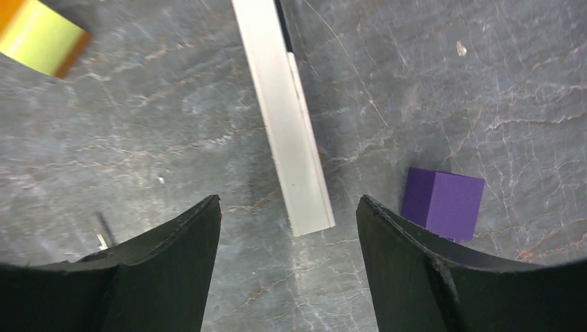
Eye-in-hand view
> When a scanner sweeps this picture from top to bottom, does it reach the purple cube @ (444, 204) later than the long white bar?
yes
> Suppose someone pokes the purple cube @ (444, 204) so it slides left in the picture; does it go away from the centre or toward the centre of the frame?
toward the centre
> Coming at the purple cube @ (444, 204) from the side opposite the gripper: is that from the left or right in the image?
right
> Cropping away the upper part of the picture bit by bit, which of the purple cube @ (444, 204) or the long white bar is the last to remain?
the purple cube
